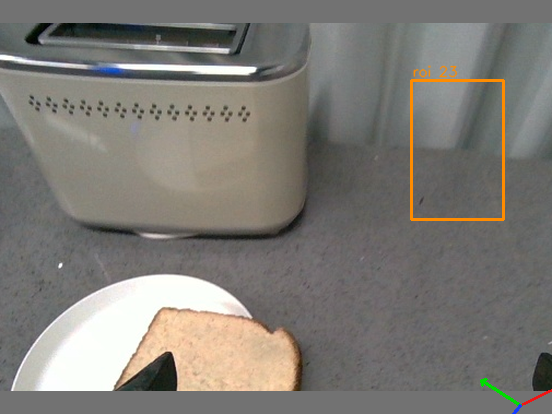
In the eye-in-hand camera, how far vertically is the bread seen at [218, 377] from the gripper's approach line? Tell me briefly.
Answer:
About 6.3 inches down.
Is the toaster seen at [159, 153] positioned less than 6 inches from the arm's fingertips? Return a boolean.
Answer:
false
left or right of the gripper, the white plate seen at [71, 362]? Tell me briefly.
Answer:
Pretty sure it's left.
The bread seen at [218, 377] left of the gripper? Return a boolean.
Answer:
true
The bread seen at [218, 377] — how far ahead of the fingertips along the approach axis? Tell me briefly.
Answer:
Roughly 6.2 inches ahead of the tips.
